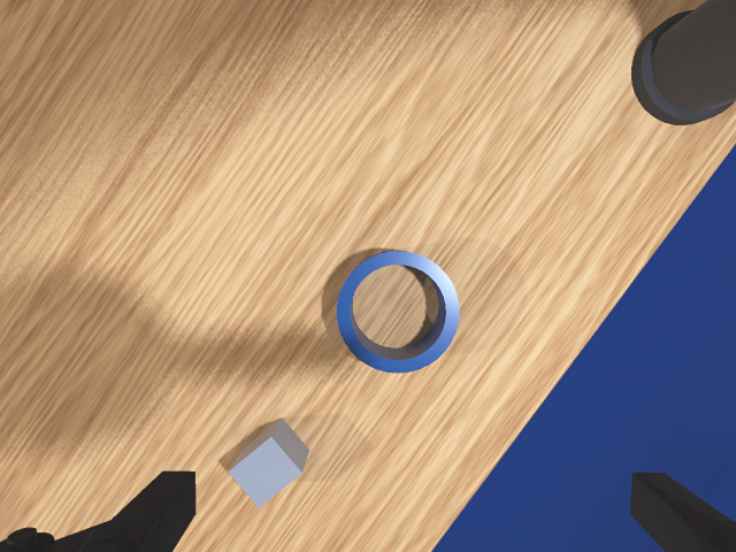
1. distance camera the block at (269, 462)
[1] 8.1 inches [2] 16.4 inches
2
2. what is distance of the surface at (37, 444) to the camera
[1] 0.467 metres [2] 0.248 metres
1
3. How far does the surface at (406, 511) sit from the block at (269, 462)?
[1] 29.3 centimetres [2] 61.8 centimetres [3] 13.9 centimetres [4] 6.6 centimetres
3
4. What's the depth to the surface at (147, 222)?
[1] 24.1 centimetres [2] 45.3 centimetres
2
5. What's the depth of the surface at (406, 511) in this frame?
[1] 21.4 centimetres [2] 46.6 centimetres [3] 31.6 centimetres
2
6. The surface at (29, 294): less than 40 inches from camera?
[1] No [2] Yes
2
